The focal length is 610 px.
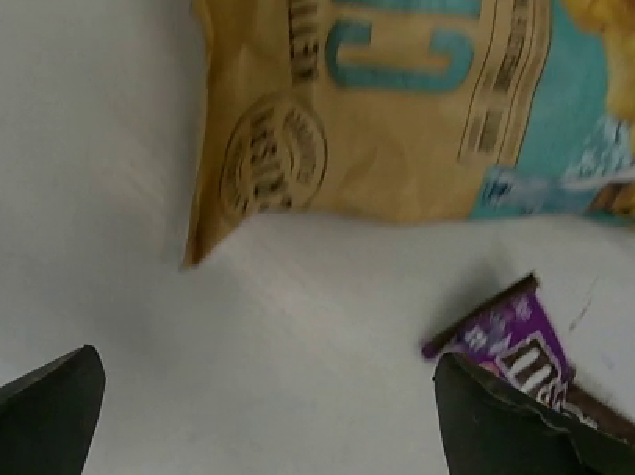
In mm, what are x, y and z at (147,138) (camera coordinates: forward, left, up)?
(254, 70, 40)

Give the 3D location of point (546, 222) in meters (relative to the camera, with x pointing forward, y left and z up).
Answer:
(0.314, -0.115, 0.007)

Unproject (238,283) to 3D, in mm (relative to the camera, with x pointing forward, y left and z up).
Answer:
(266, 35, -20)

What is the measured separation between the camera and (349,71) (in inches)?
7.94

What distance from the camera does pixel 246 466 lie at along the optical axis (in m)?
0.27

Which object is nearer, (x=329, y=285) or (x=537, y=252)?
(x=329, y=285)

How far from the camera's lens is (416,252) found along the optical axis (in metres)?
0.29

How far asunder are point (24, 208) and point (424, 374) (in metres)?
0.19

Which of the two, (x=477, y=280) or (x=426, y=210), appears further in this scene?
(x=477, y=280)

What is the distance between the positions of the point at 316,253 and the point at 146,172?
0.267ft

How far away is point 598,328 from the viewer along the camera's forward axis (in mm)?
326

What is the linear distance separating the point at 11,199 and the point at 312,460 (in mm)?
172

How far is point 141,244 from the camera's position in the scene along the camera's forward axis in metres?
0.25

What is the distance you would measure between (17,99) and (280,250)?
0.12m

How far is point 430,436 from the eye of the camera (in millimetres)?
296

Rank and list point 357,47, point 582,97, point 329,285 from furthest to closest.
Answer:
1. point 329,285
2. point 582,97
3. point 357,47

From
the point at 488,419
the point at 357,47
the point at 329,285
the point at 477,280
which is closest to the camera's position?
the point at 488,419

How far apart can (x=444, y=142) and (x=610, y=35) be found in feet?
0.22

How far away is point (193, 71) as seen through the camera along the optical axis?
0.849 feet

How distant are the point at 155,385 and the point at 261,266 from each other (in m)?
0.07

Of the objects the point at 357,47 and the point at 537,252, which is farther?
the point at 537,252

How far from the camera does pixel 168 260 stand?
256mm

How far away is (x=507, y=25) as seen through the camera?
0.689 ft
